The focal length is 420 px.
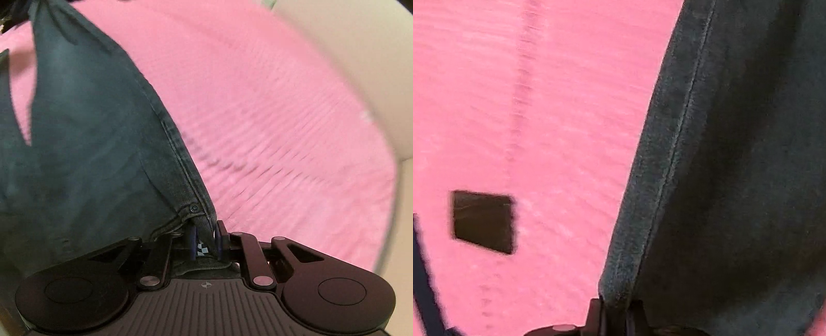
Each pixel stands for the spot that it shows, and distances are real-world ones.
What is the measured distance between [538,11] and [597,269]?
29.0 centimetres

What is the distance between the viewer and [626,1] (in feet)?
1.21

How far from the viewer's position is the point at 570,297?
1.310 feet

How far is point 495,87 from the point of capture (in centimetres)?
49.0

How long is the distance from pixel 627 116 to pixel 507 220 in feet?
0.66

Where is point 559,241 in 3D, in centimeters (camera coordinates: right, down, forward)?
(-6.1, 7.3, 41.2)

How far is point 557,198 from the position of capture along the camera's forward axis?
1.365ft

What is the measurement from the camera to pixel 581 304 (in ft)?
1.28

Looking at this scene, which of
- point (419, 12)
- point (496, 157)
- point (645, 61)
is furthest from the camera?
point (419, 12)

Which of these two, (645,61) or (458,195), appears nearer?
(645,61)

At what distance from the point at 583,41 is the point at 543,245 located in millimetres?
213

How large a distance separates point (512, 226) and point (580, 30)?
8.94 inches

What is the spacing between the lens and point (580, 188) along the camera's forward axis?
0.40m

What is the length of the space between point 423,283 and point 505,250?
0.25 m

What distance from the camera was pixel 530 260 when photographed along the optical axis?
1.442ft

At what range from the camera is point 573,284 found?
15.63 inches

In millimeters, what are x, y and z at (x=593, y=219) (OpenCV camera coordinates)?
(-24, 48, 385)

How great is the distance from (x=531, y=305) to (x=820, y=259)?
12.48 inches

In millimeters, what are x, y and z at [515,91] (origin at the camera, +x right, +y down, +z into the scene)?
(-119, -90, 466)

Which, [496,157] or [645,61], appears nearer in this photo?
[645,61]

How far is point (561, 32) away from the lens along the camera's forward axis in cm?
42.1

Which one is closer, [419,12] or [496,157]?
[496,157]

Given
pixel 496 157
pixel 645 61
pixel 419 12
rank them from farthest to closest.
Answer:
pixel 419 12 > pixel 496 157 > pixel 645 61
